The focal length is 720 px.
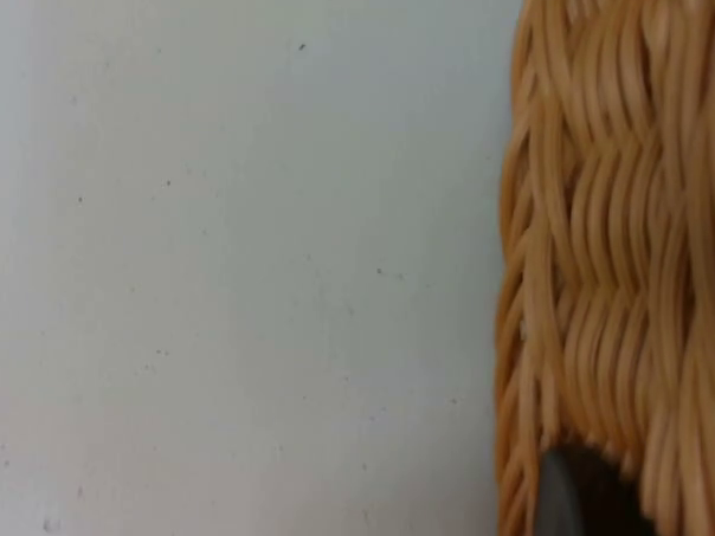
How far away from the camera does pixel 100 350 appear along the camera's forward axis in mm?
148

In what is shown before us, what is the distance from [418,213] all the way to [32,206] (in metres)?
0.09

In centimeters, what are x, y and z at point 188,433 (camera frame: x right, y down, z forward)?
(-3.6, 3.6, 15.6)

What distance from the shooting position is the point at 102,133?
149 mm

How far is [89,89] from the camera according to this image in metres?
0.15

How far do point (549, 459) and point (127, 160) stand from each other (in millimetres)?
101

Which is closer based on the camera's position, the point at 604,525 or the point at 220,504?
the point at 604,525

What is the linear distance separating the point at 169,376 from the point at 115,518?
30mm

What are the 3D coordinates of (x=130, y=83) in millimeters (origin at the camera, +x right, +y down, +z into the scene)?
(-47, -38, 152)

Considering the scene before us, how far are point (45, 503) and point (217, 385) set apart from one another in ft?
0.13

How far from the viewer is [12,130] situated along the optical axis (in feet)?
0.47

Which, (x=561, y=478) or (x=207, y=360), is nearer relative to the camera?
(x=561, y=478)

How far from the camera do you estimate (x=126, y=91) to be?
151 millimetres

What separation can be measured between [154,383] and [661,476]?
101mm

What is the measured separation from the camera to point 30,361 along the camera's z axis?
0.467 ft

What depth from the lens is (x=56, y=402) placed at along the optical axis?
0.472 ft

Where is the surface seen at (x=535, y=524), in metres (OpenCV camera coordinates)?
(0.029, 0.043, 0.120)

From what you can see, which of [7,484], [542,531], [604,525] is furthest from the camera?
[7,484]

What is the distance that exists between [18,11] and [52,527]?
0.10 metres

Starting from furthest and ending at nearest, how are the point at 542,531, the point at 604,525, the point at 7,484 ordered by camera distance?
1. the point at 7,484
2. the point at 542,531
3. the point at 604,525

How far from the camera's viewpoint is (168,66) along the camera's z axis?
0.510 ft

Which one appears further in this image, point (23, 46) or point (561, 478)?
point (23, 46)

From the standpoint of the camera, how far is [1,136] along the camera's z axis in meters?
0.14
